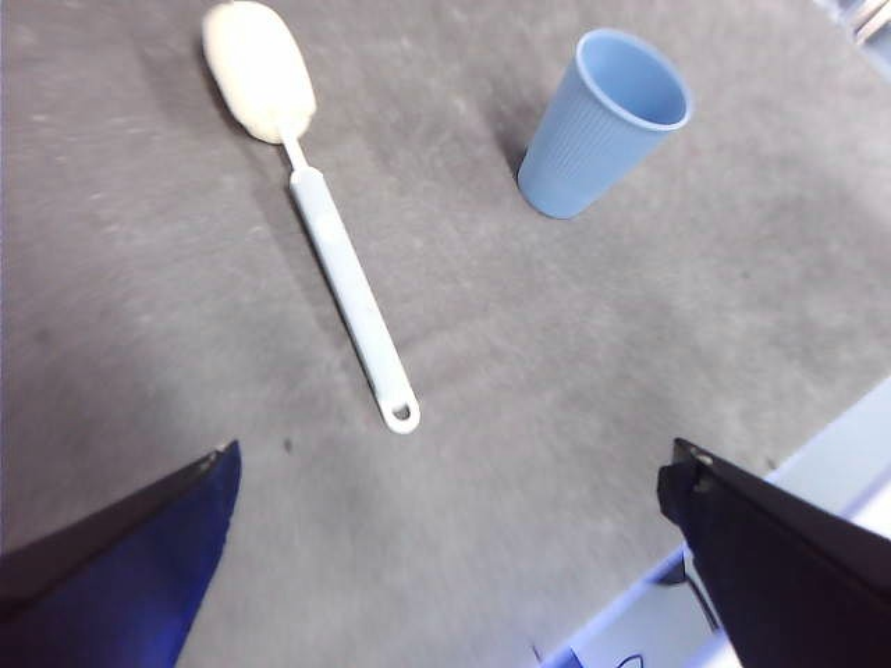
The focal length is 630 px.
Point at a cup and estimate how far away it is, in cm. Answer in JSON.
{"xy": [632, 82], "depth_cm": 43.1}
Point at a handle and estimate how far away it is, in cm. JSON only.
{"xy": [369, 333], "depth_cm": 34.7}
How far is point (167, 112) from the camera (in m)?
0.390
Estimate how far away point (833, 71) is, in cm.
77.8
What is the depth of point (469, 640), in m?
0.306
